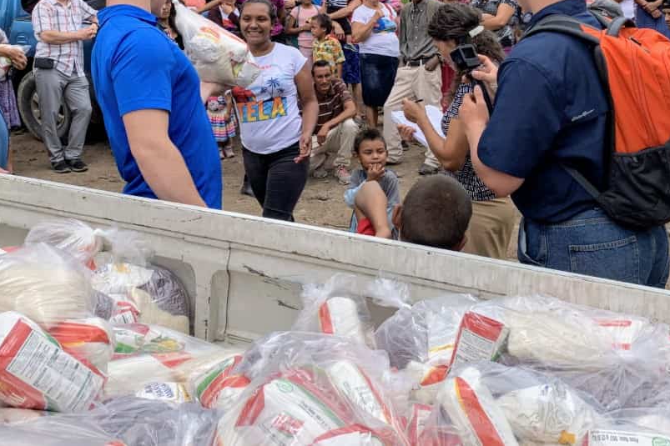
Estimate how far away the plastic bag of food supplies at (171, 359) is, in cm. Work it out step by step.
Edges: (106, 366), (239, 350)
Real size ≈ 36.7 cm
Size in the image = √((239 − 106)² + (366 − 350)²) = 134 px
Focal length ≈ 870 px
Depth = focal length × real size / size in the image = 870 × 36.7 / 134 = 238.3 cm
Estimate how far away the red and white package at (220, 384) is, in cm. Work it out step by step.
Edges: (192, 388), (242, 357)
Real size ≈ 14.5 cm
Size in the image = √((242 − 192)² + (388 − 357)²) = 59 px
Depth = focal length × real size / size in the image = 870 × 14.5 / 59 = 213.8 cm
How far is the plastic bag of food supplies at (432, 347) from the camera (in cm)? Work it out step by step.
Edges: (462, 294), (413, 398)
Real size ≈ 30.3 cm
Size in the image = √((462 − 413)² + (398 − 294)²) = 115 px
Depth = focal length × real size / size in the image = 870 × 30.3 / 115 = 229.2 cm
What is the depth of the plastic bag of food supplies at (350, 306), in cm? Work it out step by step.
Edges: (305, 284), (402, 307)
Real size ≈ 27.4 cm
Size in the image = √((402 − 305)² + (307 − 284)²) = 100 px
Depth = focal length × real size / size in the image = 870 × 27.4 / 100 = 238.4 cm
